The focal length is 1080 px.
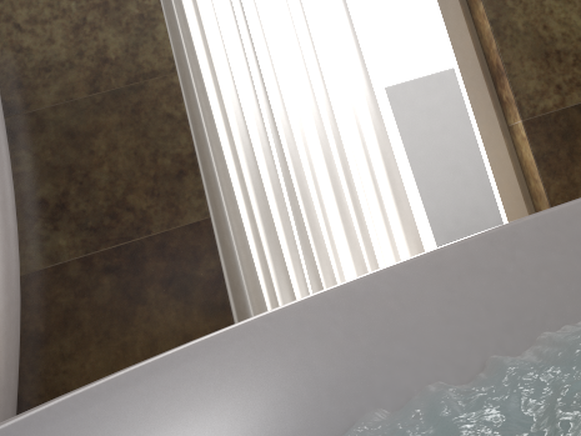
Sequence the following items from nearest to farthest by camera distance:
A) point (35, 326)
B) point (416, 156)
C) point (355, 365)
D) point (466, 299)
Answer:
point (355, 365)
point (466, 299)
point (35, 326)
point (416, 156)

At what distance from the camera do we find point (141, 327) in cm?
269

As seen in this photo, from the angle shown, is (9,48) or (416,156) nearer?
(9,48)

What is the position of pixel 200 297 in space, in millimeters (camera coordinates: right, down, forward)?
(-206, 172, 2706)

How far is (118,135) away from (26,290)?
0.39m

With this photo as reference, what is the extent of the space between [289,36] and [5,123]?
700mm

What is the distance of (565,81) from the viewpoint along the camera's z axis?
9.28 ft

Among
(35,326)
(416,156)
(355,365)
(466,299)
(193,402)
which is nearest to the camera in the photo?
(193,402)

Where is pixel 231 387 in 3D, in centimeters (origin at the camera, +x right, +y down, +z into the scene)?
(-5, 16, 114)

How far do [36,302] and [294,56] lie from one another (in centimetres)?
81

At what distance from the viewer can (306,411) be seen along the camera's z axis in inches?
45.8

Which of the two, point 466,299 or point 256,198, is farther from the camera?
point 256,198

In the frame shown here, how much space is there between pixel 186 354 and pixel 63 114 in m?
1.64

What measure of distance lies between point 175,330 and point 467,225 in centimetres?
295

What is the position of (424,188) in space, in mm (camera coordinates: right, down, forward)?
(648, -139, 5408)

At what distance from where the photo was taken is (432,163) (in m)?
5.42

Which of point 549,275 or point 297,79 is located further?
point 297,79

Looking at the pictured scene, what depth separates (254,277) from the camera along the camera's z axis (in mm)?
2656

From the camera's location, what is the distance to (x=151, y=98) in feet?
8.88

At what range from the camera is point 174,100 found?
2712 mm

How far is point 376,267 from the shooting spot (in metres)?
2.70

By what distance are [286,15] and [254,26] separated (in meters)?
0.09

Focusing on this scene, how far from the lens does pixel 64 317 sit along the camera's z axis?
267 centimetres
